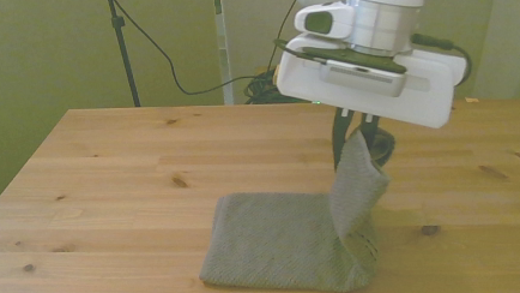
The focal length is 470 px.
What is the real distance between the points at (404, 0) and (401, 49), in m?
0.051
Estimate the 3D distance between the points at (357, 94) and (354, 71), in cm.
2.6
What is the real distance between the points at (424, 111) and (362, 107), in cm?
6.9
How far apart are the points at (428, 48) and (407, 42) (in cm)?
3.3
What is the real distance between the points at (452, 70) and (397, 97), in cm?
6.4
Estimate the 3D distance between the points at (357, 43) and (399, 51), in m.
0.045
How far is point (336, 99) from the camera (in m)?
0.550
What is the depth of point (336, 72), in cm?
53.9
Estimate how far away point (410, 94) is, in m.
0.525
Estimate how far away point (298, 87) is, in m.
0.557
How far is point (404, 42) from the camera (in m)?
0.495
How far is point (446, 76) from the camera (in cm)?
50.7
